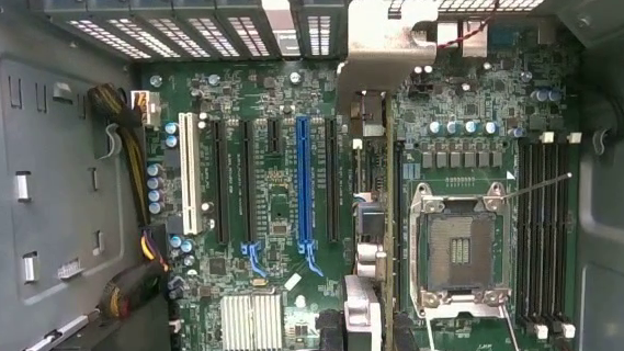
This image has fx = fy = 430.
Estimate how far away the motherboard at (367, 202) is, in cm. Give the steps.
Actual span ≈ 31.8 cm
Edge pixels: (150, 205), (576, 200)
Span in the image = √((576 − 150)² + (205 − 200)²) = 426 px
Depth = focal length × actual span / span in the image = 430 × 31.8 / 426 = 32.1 cm
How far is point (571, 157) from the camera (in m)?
0.323
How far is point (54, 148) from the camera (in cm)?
22.2
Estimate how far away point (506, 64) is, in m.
0.318
